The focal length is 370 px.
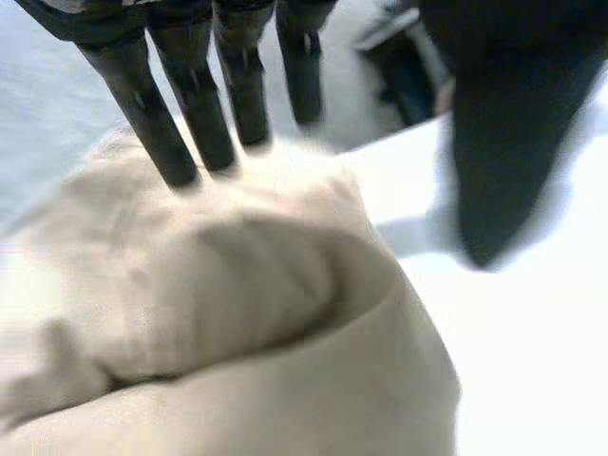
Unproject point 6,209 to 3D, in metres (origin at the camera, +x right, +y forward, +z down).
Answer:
(-0.494, 0.611, -0.036)

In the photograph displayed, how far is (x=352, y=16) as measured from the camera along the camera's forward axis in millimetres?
1409

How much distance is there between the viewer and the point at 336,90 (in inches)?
56.40

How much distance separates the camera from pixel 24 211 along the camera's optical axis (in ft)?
2.042

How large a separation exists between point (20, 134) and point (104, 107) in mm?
168

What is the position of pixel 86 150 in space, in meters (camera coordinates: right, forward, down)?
(-0.424, 0.720, -0.157)

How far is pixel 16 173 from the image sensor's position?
63.0cm

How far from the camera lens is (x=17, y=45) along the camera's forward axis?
0.667 metres

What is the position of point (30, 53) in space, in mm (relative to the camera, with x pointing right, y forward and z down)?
(-504, 680, -327)

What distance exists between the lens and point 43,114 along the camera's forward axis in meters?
0.677

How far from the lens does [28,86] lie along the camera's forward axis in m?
0.668

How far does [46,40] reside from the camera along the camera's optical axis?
70.3 cm

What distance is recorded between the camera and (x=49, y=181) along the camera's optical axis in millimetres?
664
